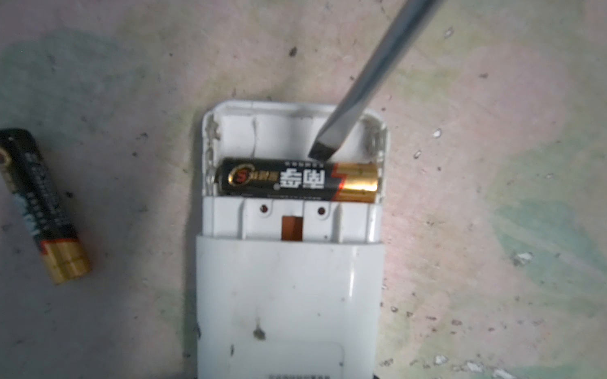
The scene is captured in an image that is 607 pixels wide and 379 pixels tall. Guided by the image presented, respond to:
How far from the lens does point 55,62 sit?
82mm

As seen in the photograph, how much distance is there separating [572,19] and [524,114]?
0.028 meters

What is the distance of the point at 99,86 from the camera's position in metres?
0.083

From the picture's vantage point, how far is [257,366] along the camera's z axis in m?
0.069

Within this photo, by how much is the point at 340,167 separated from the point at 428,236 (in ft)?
0.136

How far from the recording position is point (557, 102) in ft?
0.326

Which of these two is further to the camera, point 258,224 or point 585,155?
point 585,155

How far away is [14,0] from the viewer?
0.264 feet

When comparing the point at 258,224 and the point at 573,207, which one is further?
the point at 573,207

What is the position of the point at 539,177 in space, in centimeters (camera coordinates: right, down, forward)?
(7.8, -0.3, 9.9)

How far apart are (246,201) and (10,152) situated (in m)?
0.067

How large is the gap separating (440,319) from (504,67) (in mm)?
79

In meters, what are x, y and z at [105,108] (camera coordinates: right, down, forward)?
(-0.061, -0.023, 0.083)

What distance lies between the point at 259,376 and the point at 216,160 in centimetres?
6.0

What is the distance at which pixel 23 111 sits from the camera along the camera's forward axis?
80 mm

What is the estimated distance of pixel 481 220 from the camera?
9.7 centimetres

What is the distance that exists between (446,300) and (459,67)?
7.2 cm

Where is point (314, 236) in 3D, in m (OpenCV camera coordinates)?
(0.003, 0.013, 0.075)

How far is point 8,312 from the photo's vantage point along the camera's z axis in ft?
0.259

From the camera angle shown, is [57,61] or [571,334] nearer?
[57,61]

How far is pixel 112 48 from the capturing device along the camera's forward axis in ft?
0.274
